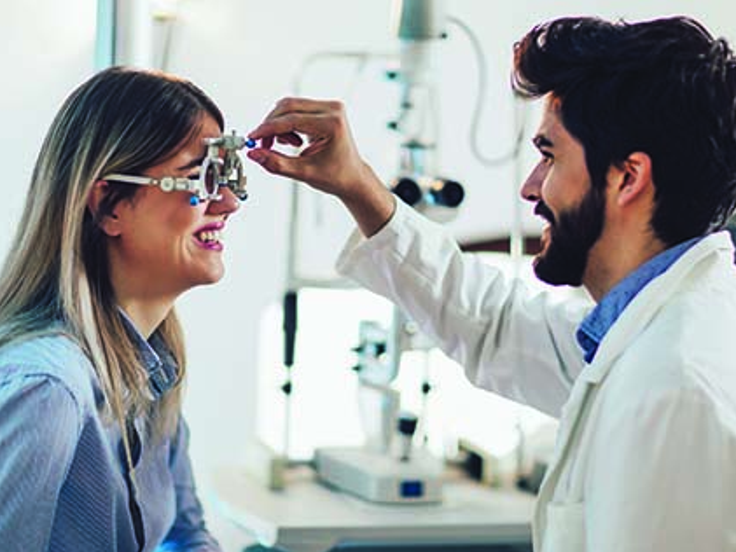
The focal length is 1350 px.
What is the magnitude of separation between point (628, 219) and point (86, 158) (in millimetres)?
643

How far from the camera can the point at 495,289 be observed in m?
2.01

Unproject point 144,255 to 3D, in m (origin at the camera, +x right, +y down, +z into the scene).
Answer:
(-0.28, -0.03, 1.68)

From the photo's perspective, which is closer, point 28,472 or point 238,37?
point 28,472

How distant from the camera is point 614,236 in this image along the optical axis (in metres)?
1.56

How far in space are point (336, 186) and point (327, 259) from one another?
138 centimetres

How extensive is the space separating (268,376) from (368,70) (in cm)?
76

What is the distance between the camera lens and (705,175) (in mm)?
1494

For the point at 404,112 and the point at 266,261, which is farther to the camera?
the point at 266,261

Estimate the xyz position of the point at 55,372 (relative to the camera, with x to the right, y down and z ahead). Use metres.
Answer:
(-0.33, 0.10, 1.45)

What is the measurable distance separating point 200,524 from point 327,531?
44 centimetres

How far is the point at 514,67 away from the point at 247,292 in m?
1.59

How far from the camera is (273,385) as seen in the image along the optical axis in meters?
3.16

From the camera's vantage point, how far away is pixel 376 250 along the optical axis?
75.3 inches

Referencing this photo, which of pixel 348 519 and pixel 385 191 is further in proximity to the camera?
pixel 348 519

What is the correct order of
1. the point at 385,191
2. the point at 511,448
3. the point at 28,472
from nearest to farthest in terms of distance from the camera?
1. the point at 28,472
2. the point at 385,191
3. the point at 511,448

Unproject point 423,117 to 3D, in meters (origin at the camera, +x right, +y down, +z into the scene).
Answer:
(0.11, -0.30, 2.56)

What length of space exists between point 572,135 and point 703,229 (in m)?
0.19

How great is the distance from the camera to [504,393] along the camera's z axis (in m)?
2.01

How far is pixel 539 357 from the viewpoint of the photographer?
1.97 metres

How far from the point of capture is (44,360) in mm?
1467

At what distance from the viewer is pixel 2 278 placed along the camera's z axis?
1.63m

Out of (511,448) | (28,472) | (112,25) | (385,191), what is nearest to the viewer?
(28,472)
